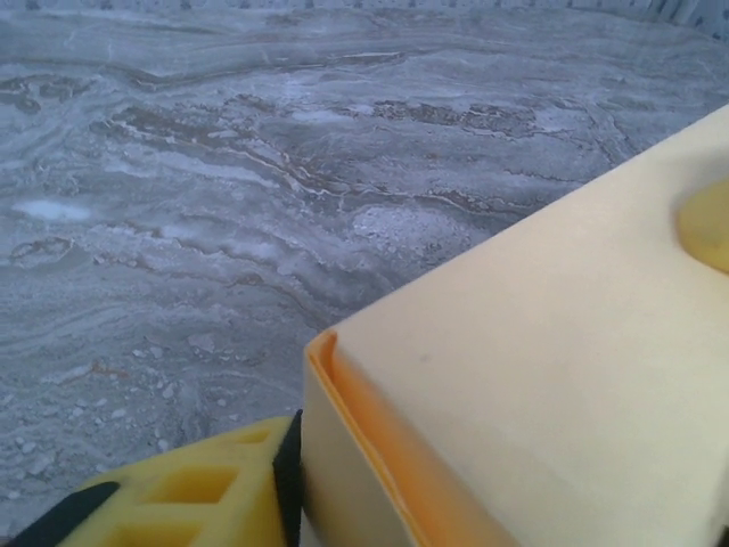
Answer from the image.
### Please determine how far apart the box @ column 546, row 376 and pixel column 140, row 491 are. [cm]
5.7 cm

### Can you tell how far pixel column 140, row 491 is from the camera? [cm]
6.1 cm

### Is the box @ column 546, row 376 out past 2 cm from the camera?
yep

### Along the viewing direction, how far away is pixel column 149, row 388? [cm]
14.9 cm

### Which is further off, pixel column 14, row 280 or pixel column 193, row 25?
pixel column 193, row 25

